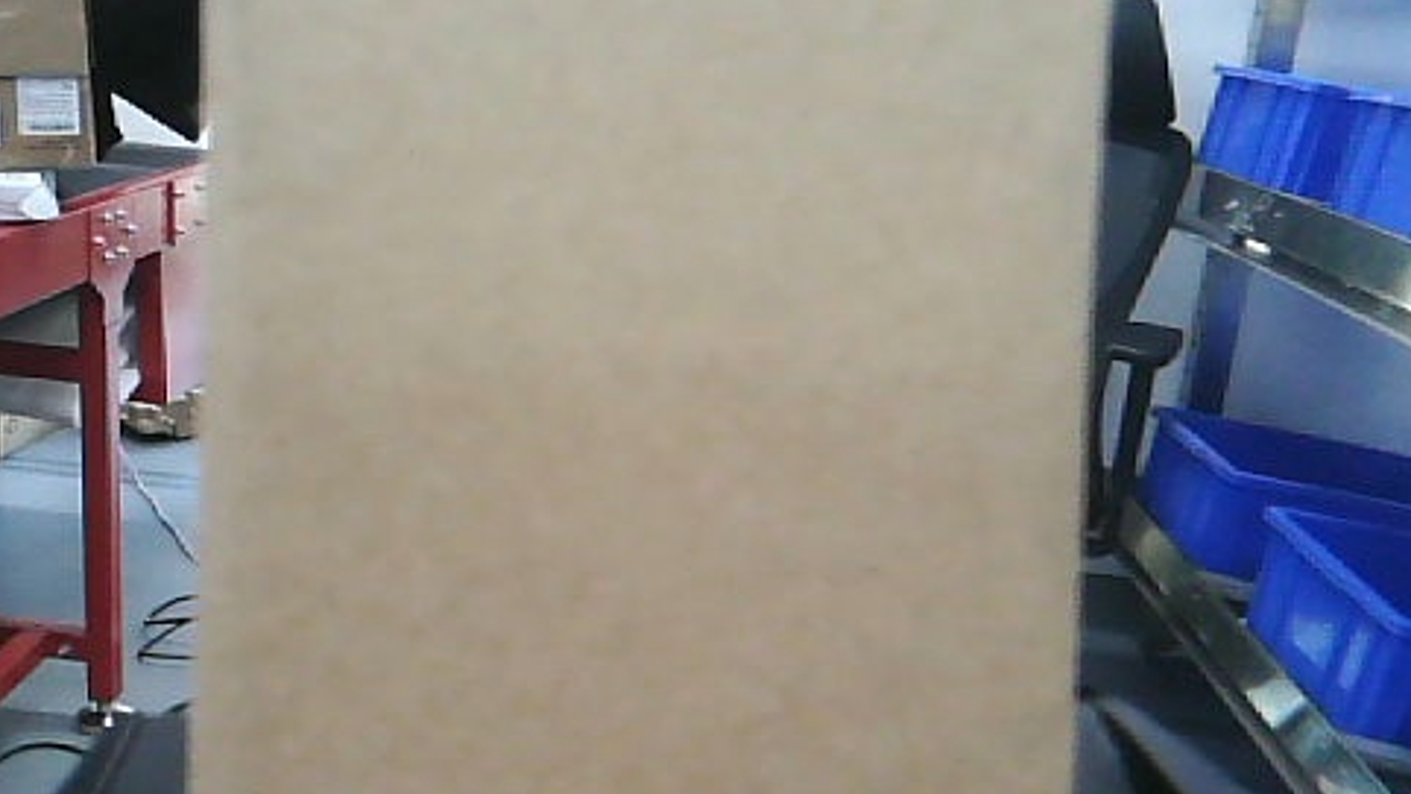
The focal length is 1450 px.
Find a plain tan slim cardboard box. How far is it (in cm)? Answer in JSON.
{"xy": [660, 80], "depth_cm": 8.0}
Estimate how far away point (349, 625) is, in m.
0.08
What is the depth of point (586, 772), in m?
0.08
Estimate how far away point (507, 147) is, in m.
0.08
